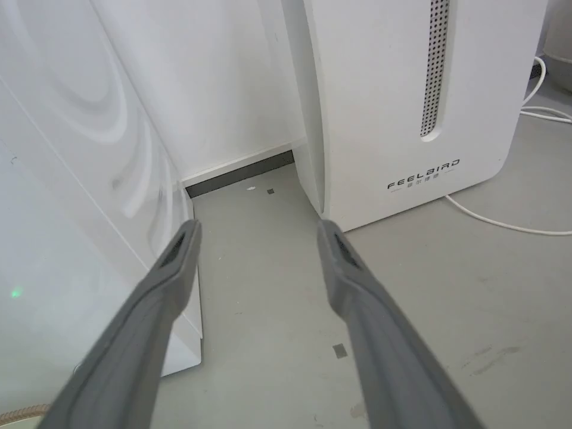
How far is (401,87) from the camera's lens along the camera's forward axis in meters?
0.43

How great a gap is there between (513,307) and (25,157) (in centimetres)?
63.3

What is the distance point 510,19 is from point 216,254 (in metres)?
0.65

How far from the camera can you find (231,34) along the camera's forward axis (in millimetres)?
636

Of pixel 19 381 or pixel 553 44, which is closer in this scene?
pixel 19 381

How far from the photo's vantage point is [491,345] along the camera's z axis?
43.5cm

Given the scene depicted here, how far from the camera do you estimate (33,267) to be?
0.26m

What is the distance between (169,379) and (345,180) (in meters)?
0.46

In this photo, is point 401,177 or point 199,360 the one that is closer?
point 199,360

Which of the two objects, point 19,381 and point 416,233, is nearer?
point 19,381

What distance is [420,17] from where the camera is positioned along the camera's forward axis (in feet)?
1.23

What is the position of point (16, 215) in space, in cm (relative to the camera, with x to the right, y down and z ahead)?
(-23.1, 0.1, 22.3)

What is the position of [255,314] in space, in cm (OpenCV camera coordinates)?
(-5.8, 18.6, 54.0)

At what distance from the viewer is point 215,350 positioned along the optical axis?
1.650ft

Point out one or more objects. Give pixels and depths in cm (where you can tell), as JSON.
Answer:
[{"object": "white FEELBIRD appliance", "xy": [409, 90], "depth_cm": 43.6}, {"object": "white cable", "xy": [559, 233]}]

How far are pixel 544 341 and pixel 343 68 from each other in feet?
1.51

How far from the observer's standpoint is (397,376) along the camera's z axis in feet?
0.21

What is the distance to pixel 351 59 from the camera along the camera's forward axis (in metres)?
0.38
